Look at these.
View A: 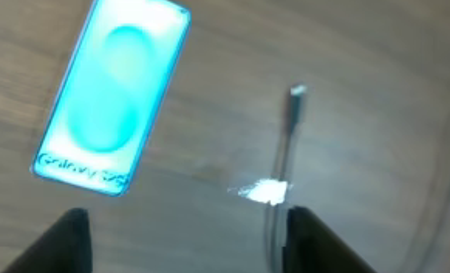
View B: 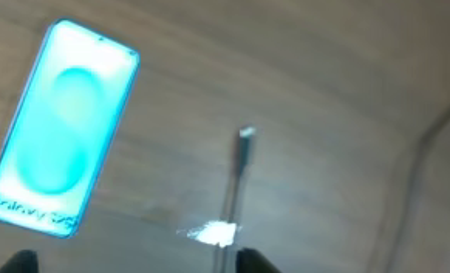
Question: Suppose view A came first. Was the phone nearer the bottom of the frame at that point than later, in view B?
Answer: no

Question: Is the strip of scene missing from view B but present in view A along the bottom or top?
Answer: bottom

